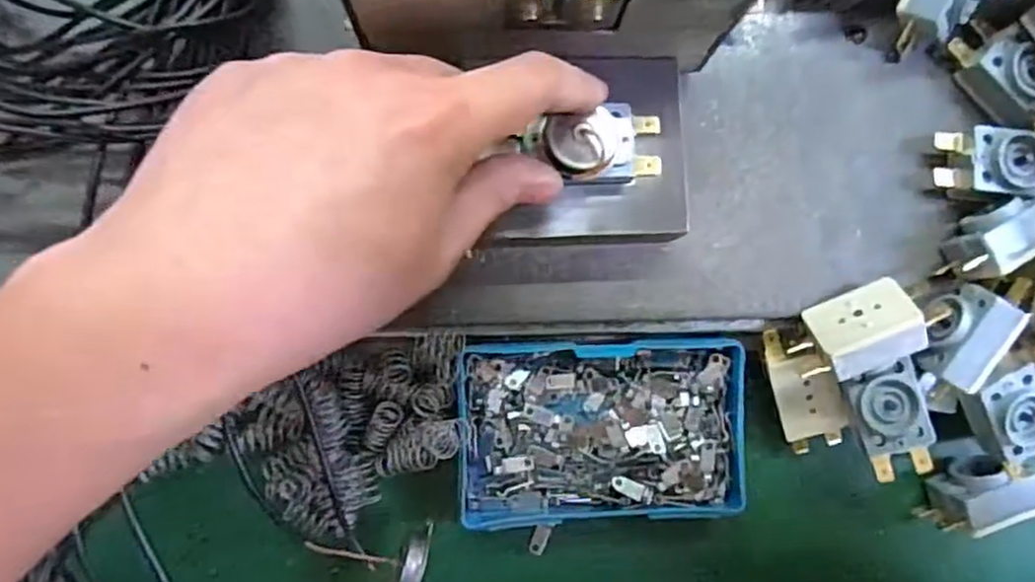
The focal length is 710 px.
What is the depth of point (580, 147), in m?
0.239
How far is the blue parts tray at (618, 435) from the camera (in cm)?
29.2
